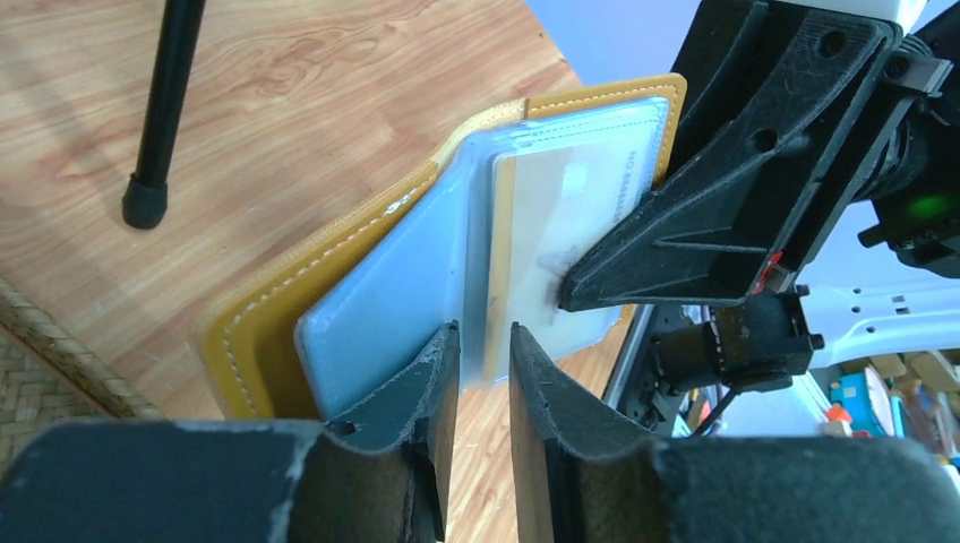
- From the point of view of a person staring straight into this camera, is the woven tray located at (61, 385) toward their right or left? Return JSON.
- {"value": "right"}
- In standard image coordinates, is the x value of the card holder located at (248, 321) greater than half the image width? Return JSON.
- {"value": "no"}
